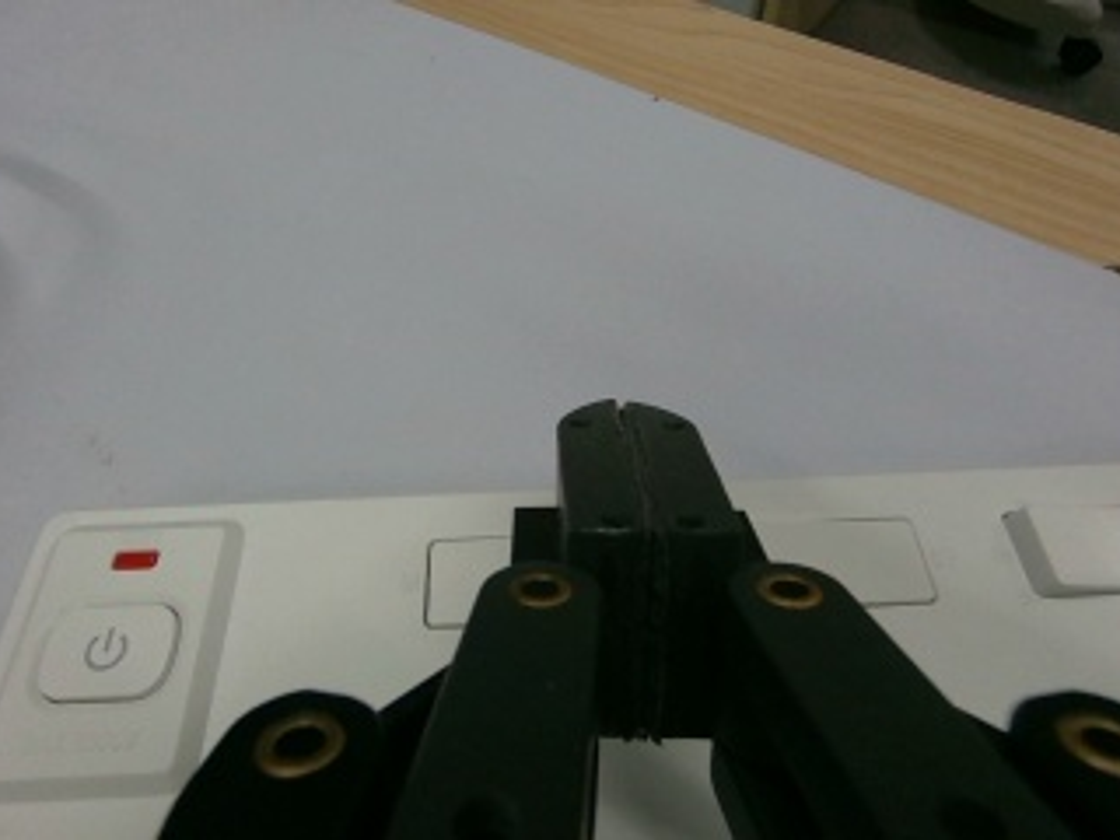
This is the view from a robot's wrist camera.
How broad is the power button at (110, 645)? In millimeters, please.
18 millimeters
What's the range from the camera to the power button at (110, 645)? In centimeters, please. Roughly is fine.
11 centimeters
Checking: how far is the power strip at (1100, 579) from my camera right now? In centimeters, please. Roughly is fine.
11 centimeters
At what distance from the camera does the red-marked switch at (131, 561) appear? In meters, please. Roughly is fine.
0.11 meters
